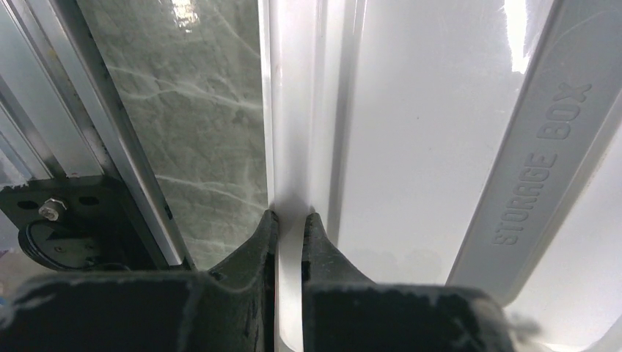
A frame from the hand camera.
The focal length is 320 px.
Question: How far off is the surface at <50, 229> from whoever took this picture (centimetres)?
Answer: 19.2 cm

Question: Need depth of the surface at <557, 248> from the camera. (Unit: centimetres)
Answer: 14.4 cm

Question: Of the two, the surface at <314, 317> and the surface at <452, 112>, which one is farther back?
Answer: the surface at <452, 112>

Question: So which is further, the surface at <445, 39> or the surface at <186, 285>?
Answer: the surface at <445, 39>

